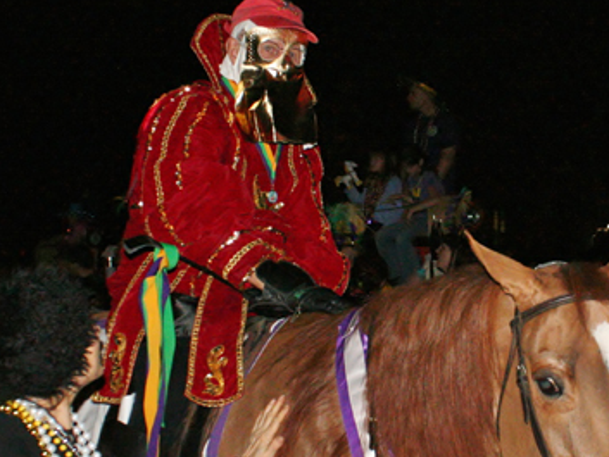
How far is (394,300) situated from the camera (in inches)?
139

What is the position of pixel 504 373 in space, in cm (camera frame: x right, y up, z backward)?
(63, -46, -312)

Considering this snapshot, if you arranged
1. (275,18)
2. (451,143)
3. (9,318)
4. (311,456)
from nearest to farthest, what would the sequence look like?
(9,318)
(311,456)
(275,18)
(451,143)

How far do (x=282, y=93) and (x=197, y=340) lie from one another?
116 cm

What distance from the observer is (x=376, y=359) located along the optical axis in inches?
137

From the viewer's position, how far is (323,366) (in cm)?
376

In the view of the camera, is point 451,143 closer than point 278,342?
No

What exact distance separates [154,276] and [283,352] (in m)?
0.65

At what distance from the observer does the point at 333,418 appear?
11.9 feet

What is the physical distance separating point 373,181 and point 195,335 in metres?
4.20

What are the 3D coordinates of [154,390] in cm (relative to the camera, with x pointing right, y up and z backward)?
(-59, -65, -417)

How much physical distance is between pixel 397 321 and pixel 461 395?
36 centimetres

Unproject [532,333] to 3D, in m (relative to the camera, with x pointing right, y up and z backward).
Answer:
(0.68, -0.31, -2.94)

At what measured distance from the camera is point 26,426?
2642mm

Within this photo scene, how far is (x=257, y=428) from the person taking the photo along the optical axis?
3390mm

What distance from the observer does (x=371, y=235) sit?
8.10 meters

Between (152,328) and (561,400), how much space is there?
196 centimetres

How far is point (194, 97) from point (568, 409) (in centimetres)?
230

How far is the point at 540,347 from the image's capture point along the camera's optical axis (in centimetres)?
290

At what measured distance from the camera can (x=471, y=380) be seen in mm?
3231

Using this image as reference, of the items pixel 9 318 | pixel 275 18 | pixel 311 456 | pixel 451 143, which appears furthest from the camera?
pixel 451 143

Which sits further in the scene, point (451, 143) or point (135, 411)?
point (451, 143)

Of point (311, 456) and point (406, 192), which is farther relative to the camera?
point (406, 192)
